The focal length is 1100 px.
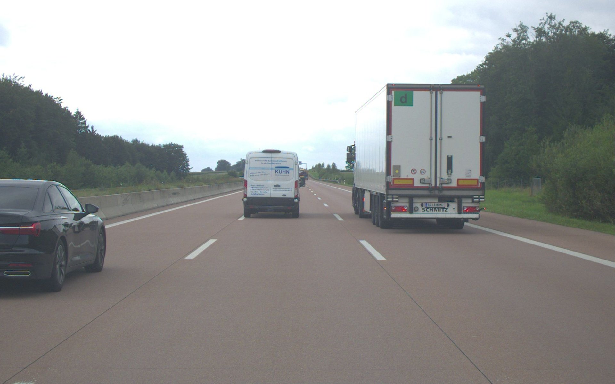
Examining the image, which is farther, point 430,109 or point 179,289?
point 430,109

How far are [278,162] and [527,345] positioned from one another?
27416 millimetres

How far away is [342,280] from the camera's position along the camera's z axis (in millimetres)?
16090

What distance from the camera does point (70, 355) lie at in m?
9.30

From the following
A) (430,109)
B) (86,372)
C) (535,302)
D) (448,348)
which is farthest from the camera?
(430,109)

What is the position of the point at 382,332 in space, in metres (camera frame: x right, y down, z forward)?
(0.76, 1.41, 10.81)

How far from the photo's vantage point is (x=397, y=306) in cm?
1289

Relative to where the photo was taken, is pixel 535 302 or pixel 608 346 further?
pixel 535 302

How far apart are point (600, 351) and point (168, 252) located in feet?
41.8

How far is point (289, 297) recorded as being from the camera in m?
13.8

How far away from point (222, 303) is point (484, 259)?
8.08 metres

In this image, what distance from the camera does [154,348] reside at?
9694 mm

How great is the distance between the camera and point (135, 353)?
9.40 meters

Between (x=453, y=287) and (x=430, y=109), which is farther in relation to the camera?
(x=430, y=109)

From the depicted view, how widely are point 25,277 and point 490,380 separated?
19.0ft

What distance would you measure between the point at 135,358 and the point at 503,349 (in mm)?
3224

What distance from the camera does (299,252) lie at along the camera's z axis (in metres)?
21.8

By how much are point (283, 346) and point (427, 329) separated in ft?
5.87

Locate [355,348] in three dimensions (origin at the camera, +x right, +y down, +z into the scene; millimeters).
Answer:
(446, 1426, 9781)

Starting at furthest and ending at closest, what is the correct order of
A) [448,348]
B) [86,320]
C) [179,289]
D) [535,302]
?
[179,289] → [535,302] → [86,320] → [448,348]

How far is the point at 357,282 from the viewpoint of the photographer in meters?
15.8

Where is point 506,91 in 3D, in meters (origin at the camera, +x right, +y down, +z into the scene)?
(5.05, -2.43, 27.62)

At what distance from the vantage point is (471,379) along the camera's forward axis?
8284 mm
